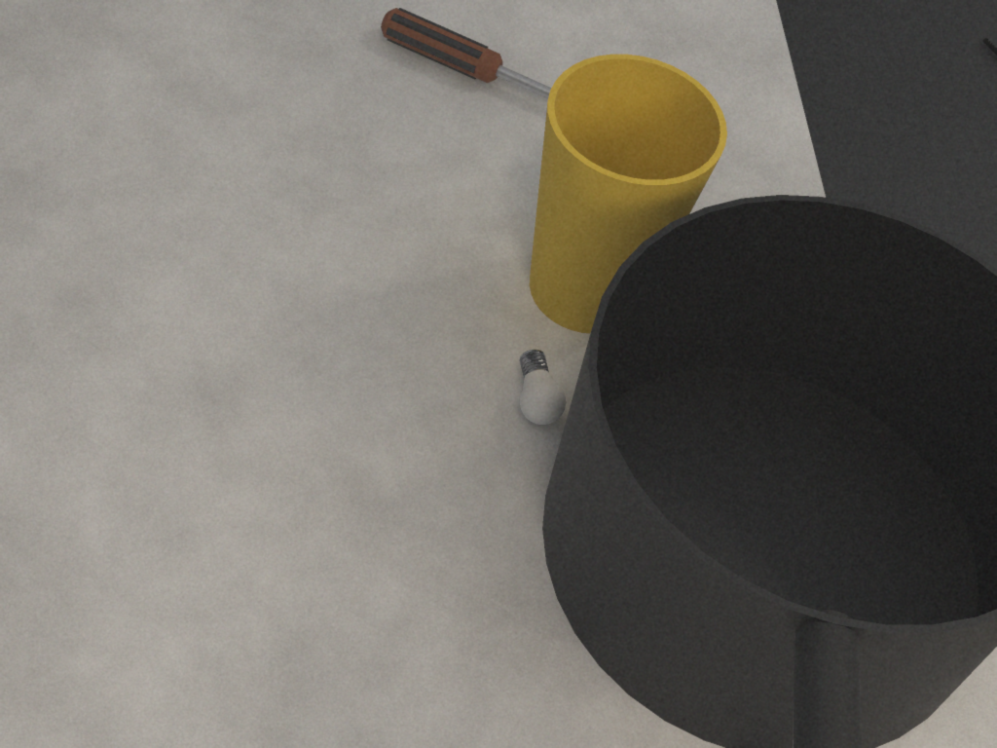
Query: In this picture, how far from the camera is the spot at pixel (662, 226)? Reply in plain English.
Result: Depth: 68.2 centimeters.
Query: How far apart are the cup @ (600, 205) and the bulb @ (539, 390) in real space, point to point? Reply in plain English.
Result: Somewhere around 8.7 centimeters.
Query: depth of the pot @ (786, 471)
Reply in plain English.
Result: The depth is 71.3 centimeters.
